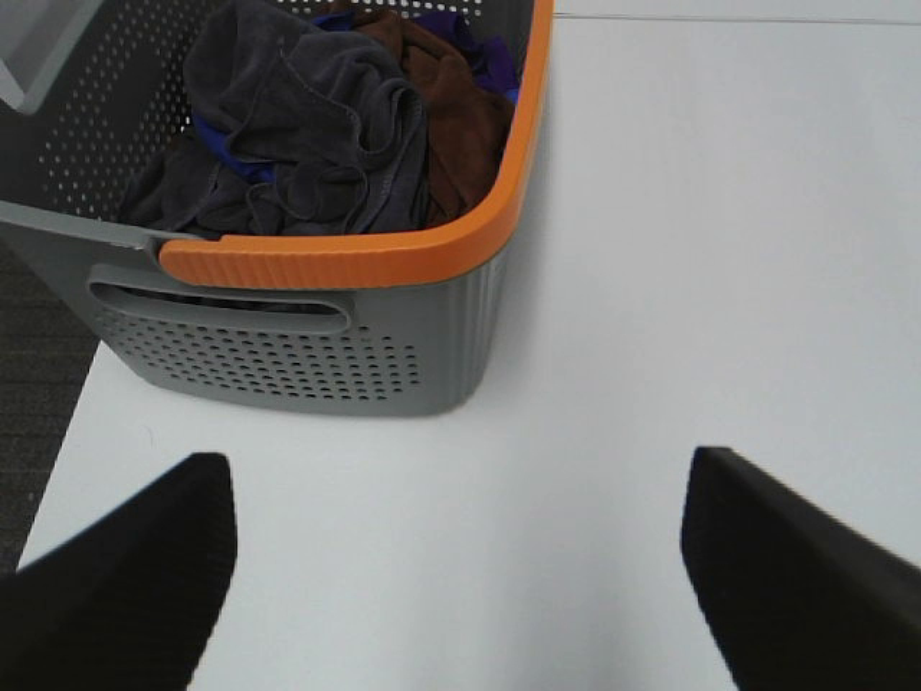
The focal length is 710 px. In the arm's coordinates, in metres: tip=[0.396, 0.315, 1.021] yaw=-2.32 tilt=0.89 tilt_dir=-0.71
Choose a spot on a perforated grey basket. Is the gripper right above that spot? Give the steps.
Perforated grey basket: pixel (382, 351)
Spot straight below the gripper: (472, 656)
Gap right in the image ≈ -0.044 m
Gap up in the image ≈ 0.131 m
Image right, in the arm's axes = (cos(yaw), sin(yaw)) = (cos(-2.32), sin(-2.32)) = (-0.681, -0.732)
Image up, in the arm's axes = (-sin(yaw), cos(yaw)) = (0.732, -0.681)
Move = gap right × image right + gap up × image up = -0.044 × (-0.681, -0.732) + 0.131 × (0.732, -0.681) = (0.126, -0.057) m
Goal = tip + move = (0.396, 0.315) + (0.126, -0.057) = (0.522, 0.258) m
Distance to move = √(0.126² + (-0.057)²) = 0.138 m
Lined up (within 0.02 m)? 0.138 ≥ 0.02, so no
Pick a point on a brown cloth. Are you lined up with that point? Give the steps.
Brown cloth: pixel (468, 115)
Spot straight below the gripper: (472, 656)
Gap right in the image ≈ 0.001 m
Gap up in the image ≈ 0.316 m
Image right, in the arm's axes = (cos(yaw), sin(yaw)) = (cos(-2.32), sin(-2.32)) = (-0.681, -0.732)
Image up, in the arm's axes = (-sin(yaw), cos(yaw)) = (0.732, -0.681)
Move = gap right × image right + gap up × image up = 0.001 × (-0.681, -0.732) + 0.316 × (0.732, -0.681) = (0.231, -0.216) m
Goal = tip + move = (0.396, 0.315) + (0.231, -0.216) = (0.627, 0.099) m
Distance to move = √(0.231² + (-0.216)²) = 0.316 m
Lined up (within 0.02 m)? 0.316 ≥ 0.02, so no
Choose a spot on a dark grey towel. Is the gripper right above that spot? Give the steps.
Dark grey towel: pixel (314, 101)
Spot straight below the gripper: (472, 656)
Gap right in the image ≈ -0.091 m
Gap up in the image ≈ 0.292 m
Image right, in the arm's axes = (cos(yaw), sin(yaw)) = (cos(-2.32), sin(-2.32)) = (-0.681, -0.732)
Image up, in the arm's axes = (-sin(yaw), cos(yaw)) = (0.732, -0.681)
Move = gap right × image right + gap up × image up = -0.091 × (-0.681, -0.732) + 0.292 × (0.732, -0.681) = (0.276, -0.132) m
Goal = tip + move = (0.396, 0.315) + (0.276, -0.132) = (0.672, 0.183) m
Distance to move = √(0.276² + (-0.132)²) = 0.306 m
Lined up (within 0.02 m)? 0.306 ≥ 0.02, so no
